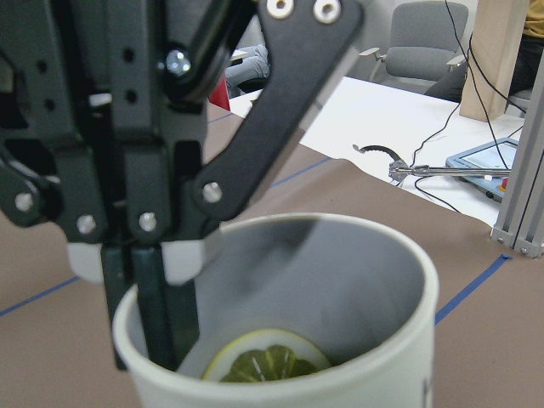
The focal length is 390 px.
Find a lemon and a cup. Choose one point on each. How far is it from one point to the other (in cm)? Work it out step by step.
Lemon: pixel (267, 354), depth ≈ 13.4 cm
Cup: pixel (344, 282), depth ≈ 13.4 cm
Gap in the image plane ≈ 3.6 cm
Depth gap = 13.4 - 13.4 = 0.0 cm
Distance = sqrt(gap in the image plane^2 + depth gap^2) = sqrt(3.6^2 + 0.0^2) = 3.6 cm
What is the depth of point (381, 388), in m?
0.09
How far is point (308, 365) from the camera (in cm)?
13.6
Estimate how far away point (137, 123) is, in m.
0.11
